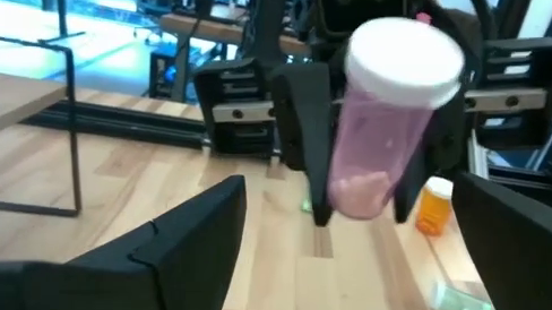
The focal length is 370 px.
As shown by the wrist cam, the gripper reaches the white cap at (403, 62) in aim by moving up.
The white cap at (403, 62) appears at a camera distance of 8.8 centimeters.
The sideways correction needed to align the end effector with the white cap at (403, 62) is 1.1 centimeters right.
